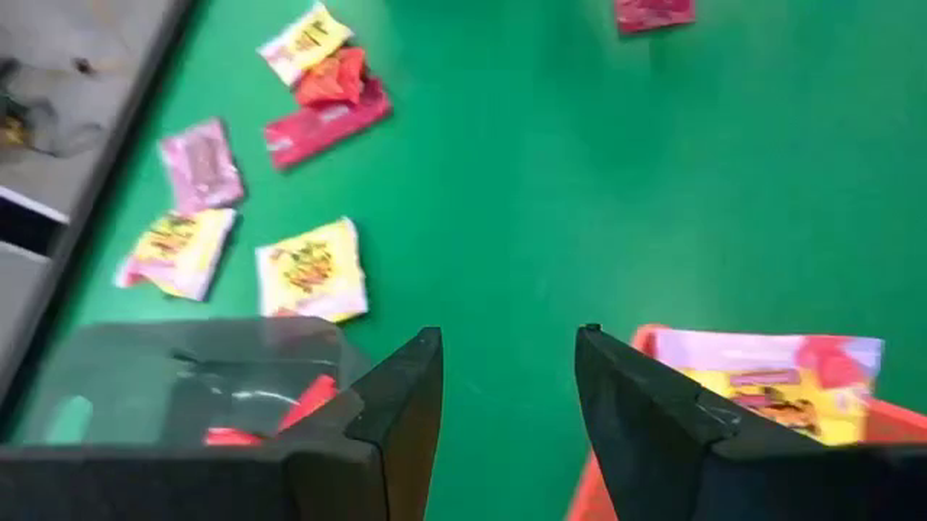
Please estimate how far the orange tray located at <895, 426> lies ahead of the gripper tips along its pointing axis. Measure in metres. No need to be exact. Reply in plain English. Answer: The orange tray located at <895, 426> lies ahead of the gripper tips, along the gripper axis, by 0.06 metres.
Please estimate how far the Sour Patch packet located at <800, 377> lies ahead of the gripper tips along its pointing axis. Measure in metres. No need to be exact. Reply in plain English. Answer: The Sour Patch packet located at <800, 377> lies ahead of the gripper tips, along the gripper axis, by 0.07 metres.
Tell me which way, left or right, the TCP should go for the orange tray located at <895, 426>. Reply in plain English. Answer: Horizontally, the orange tray located at <895, 426> is offset from the gripper to the right.
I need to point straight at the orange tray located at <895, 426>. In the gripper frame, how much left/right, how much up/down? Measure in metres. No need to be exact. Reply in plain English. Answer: In gripper coordinates, pointing the fingers straight at the orange tray located at <895, 426> calls for a shift of 0.16 metres to the right and 0.07 metres down.
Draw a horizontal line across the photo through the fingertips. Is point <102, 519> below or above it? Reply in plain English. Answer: Point <102, 519> appears below the fingertips in the photo.
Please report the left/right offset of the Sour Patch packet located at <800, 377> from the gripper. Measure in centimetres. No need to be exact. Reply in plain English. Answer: Laterally, the Sour Patch packet located at <800, 377> lies away from the gripper tips by 13 centimetres to the right.
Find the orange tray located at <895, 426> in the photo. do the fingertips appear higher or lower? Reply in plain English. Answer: In the photo, the fingertips appear higher than the orange tray located at <895, 426>.
